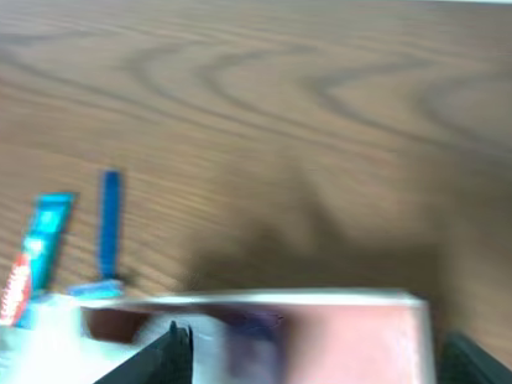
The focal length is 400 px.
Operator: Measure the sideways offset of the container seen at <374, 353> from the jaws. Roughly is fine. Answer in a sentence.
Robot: To line the gripper up with the container seen at <374, 353>, it needs to move 4 centimeters right.
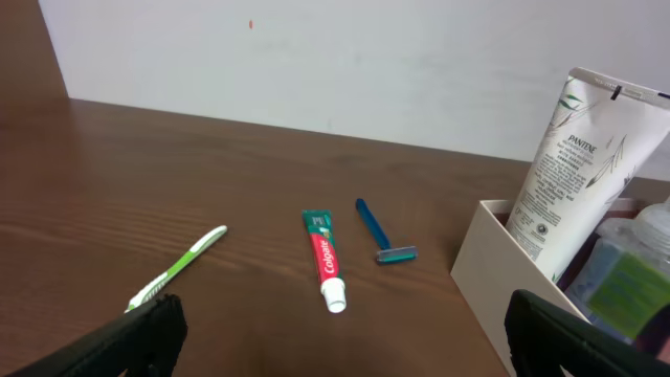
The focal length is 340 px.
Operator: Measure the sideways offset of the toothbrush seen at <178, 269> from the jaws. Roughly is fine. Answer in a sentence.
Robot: To line the gripper up with the toothbrush seen at <178, 269>, it needs to move 15 centimeters left.
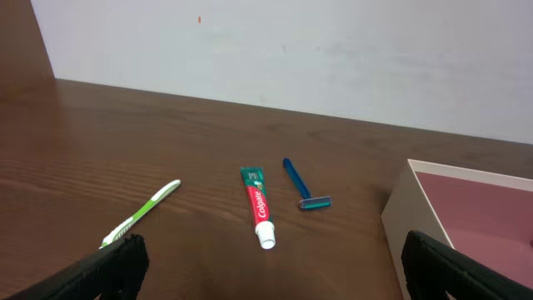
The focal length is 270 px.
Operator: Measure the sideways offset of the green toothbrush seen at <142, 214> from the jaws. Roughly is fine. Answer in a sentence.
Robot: To line the gripper up with the green toothbrush seen at <142, 214>, it needs to move 15 centimeters left.
